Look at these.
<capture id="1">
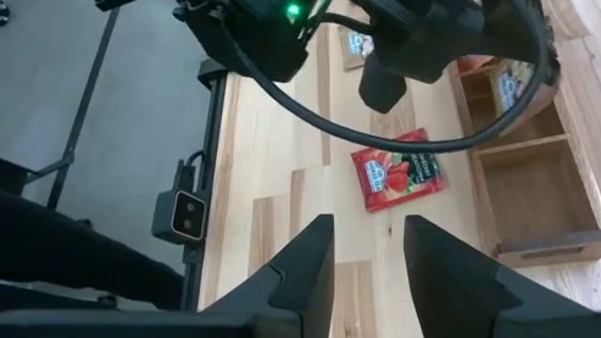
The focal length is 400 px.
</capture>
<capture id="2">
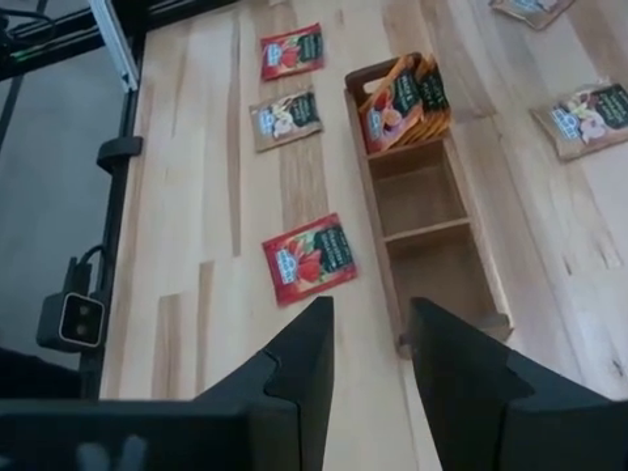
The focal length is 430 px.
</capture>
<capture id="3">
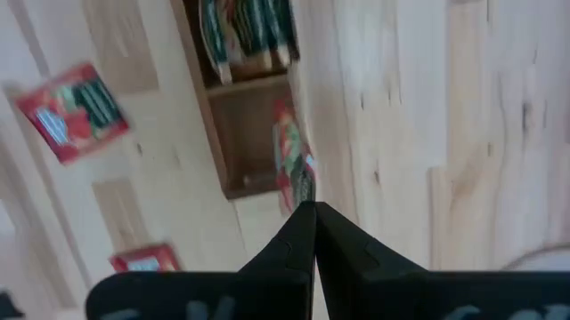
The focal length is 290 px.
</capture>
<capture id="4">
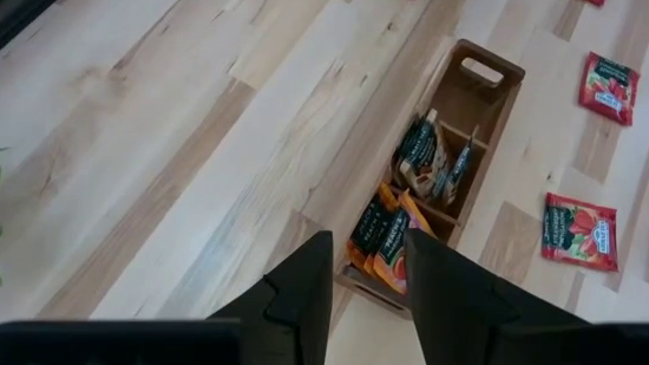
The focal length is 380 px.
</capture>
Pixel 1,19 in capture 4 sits 36.2 cm from the camera.
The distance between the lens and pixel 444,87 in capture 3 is 27.2 cm.
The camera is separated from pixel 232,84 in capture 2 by 51.1 cm.
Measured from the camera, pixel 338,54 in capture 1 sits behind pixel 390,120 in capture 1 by 6.5 cm.
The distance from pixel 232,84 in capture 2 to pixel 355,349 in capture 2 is 34.7 cm.
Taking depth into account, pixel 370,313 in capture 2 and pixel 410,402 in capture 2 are 7.4 cm apart.
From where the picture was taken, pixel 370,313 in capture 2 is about 34.7 cm away.
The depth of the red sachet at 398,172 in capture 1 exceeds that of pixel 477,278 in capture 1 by 29.9 cm.
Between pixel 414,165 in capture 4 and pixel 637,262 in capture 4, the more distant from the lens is pixel 637,262 in capture 4.
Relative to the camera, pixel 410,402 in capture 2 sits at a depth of 31.0 cm.
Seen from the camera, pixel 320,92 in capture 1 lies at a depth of 44.9 cm.
